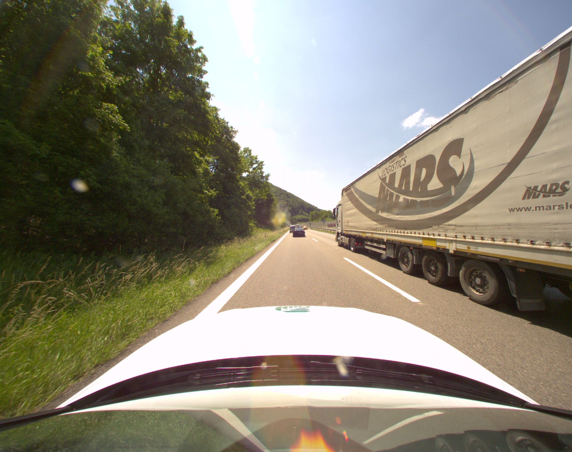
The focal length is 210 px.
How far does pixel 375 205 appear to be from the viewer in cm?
894

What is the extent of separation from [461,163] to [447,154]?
21.9 inches

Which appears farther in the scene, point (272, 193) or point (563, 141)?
point (272, 193)

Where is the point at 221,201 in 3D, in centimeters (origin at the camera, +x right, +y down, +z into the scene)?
(-672, -225, 2112)

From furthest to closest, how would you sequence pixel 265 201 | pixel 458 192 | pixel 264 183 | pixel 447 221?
pixel 265 201 → pixel 264 183 → pixel 447 221 → pixel 458 192

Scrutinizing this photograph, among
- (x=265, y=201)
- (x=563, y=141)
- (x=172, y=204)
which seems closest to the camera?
(x=563, y=141)

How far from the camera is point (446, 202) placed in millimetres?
4832

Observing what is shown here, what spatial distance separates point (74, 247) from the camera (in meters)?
6.90

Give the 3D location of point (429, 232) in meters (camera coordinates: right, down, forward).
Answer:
(3.54, 0.19, 5.43)

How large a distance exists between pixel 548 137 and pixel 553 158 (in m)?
0.32

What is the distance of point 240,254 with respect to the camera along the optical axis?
9500 millimetres

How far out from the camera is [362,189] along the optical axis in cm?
1057

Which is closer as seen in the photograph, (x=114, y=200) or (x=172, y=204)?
(x=114, y=200)

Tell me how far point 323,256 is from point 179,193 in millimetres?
7167

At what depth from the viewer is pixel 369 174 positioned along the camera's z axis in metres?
9.50

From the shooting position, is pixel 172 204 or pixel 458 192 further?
pixel 172 204

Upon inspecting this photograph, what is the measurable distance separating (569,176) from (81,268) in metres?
8.86

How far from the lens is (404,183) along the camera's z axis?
6.63m

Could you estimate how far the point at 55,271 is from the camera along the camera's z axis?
4877 millimetres

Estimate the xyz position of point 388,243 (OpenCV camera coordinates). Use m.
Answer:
(3.70, 0.69, 8.07)

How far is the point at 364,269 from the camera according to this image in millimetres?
7492

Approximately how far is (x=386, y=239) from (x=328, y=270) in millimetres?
2439

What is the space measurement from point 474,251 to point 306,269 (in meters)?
4.64
